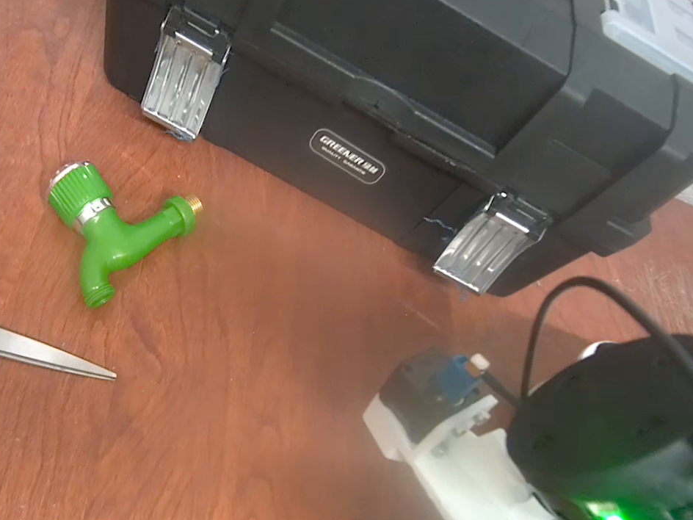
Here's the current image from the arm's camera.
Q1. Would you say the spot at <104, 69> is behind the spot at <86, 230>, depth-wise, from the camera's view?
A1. yep

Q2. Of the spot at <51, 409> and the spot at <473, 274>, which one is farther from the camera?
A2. the spot at <473, 274>

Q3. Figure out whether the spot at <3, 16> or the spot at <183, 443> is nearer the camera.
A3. the spot at <183, 443>

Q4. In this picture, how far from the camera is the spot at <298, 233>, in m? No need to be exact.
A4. 0.41 meters

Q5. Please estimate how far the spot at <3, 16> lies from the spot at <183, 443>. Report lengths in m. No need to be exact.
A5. 0.35 meters

